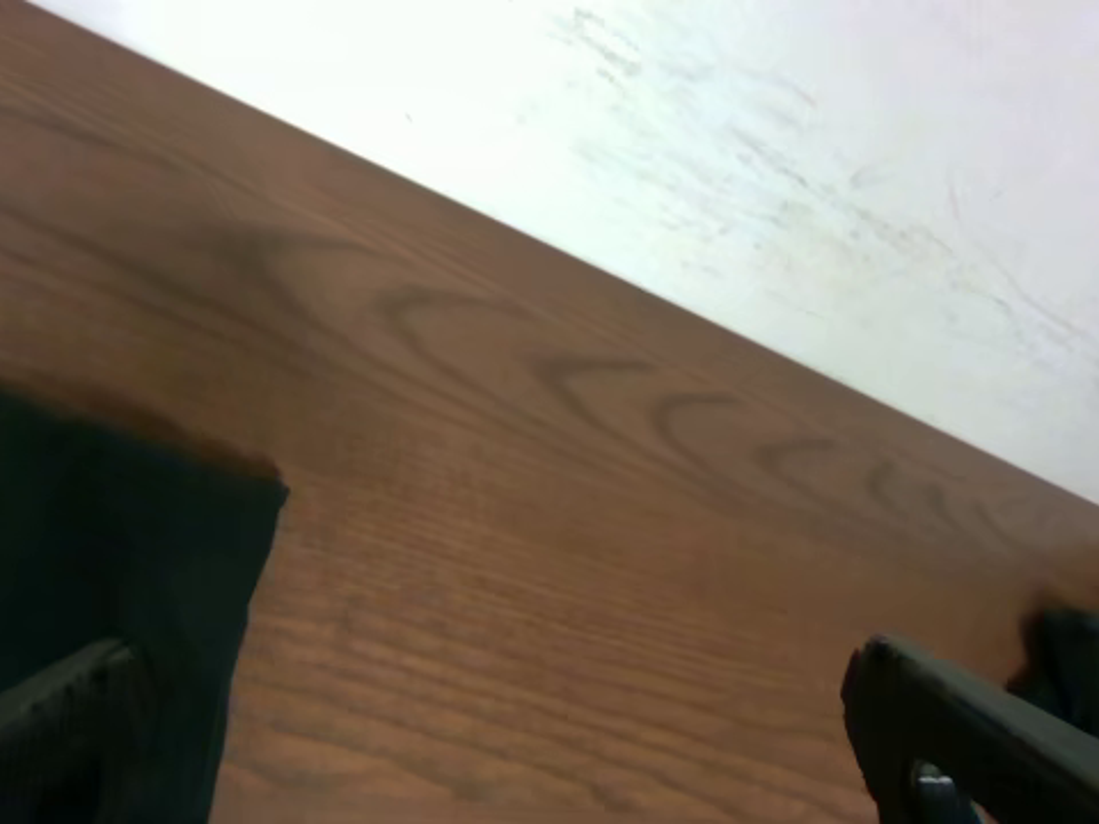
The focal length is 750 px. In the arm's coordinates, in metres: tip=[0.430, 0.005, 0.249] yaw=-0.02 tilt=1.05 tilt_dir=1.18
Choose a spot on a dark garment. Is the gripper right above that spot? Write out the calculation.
Dark garment: at (8, 536)
Spot straight below the gripper: (146, 755)
Offset right in the image ~ -0.066 m
Offset up in the image ~ 0.071 m
Image right, in the arm's axes = (cos(yaw), sin(yaw)) = (cos(-0.02), sin(-0.02)) = (1.000, -0.020)
Image up, in the arm's axes = (-sin(yaw), cos(yaw)) = (0.020, 1.000)
Move = offset right * image right + offset up * image up = -0.066 * (1.000, -0.020) + 0.071 * (0.020, 1.000) = (-0.065, 0.072) m
Goal = tip + move = (0.430, 0.005) + (-0.065, 0.072) = (0.365, 0.077) m
Length of the move = sqrt((-0.065)**2 + 0.072**2) = 0.097 m
Lined up (within 0.02 m)? 0.097 >= 0.02, so no
